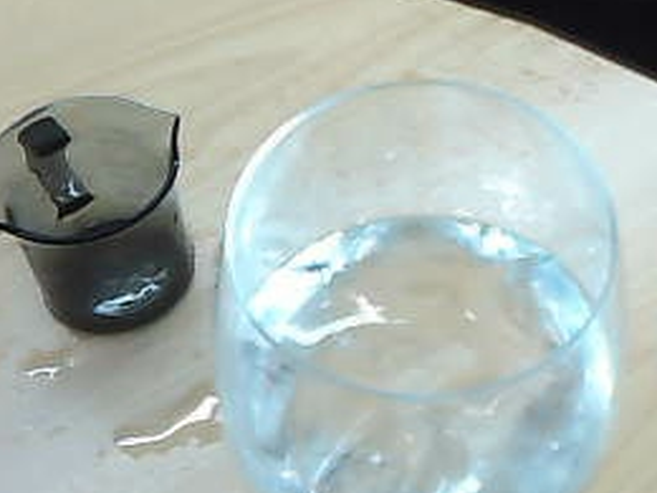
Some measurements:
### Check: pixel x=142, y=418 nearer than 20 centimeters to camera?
no

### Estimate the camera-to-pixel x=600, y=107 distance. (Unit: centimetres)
about 45.7 centimeters

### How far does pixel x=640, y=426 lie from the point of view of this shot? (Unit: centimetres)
about 37.8 centimeters

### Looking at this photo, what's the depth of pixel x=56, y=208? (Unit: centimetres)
about 41.6 centimeters

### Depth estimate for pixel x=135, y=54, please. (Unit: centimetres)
about 48.7 centimeters

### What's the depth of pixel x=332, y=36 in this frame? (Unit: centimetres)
about 48.8 centimeters

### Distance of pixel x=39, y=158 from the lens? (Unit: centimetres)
about 40.1 centimeters

